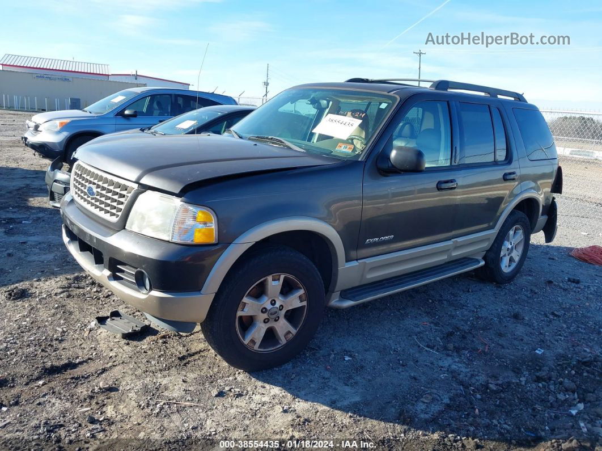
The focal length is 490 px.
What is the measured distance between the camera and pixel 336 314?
4.43m

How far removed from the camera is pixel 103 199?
330 cm

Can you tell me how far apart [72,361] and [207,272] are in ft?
4.06

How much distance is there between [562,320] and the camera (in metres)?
4.77

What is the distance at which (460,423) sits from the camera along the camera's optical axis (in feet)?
9.96

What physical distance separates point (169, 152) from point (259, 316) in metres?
1.30

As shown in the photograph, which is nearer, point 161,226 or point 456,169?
point 161,226

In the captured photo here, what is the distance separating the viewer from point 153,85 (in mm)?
56000

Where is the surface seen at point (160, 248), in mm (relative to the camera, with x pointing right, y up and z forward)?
(-814, -131, 2850)

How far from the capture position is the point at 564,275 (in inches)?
239

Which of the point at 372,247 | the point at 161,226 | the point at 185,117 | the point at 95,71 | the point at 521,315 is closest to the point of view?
the point at 161,226

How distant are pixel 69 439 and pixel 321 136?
2.72 meters

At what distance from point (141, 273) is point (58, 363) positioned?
0.97m

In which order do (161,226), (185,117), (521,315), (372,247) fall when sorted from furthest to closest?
(185,117)
(521,315)
(372,247)
(161,226)

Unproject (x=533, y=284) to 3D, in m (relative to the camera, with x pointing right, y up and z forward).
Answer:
(2.70, -0.68, 5.72)

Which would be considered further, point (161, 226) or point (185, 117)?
point (185, 117)

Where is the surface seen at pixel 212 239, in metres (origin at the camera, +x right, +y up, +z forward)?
(-0.52, -0.08, 2.89)

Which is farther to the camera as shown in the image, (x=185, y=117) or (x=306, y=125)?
(x=185, y=117)

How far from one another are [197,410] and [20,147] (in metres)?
13.5

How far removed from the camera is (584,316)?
193 inches

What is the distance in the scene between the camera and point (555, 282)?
19.1 ft

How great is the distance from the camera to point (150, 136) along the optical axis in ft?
13.8

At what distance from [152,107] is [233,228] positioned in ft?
27.0
